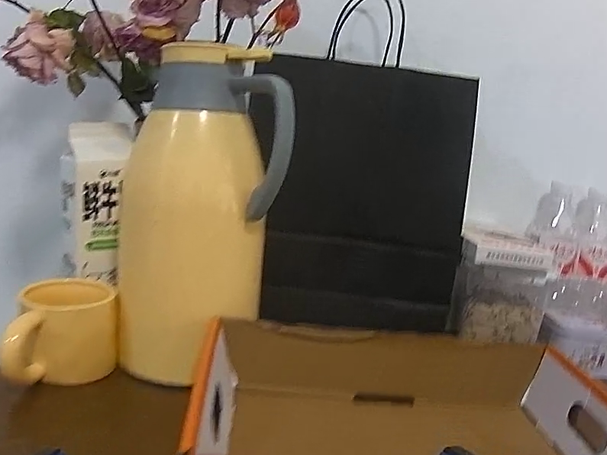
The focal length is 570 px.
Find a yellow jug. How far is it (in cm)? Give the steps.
Location: (199, 195)
Edges: (161, 383), (232, 46)
Size in pixels = √((232 - 161)² + (383 - 46)²) = 344 px
True size ≈ 31.0 cm
Distance from the camera = focal length · true size / size in pixels = 570 · 31.0 / 344 = 51.4 cm
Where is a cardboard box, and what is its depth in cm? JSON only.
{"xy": [314, 437], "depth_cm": 45.7}
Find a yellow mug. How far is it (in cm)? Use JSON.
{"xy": [63, 333], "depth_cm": 48.8}
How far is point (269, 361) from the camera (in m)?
0.513
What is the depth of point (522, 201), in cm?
69.9
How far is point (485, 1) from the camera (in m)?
0.623
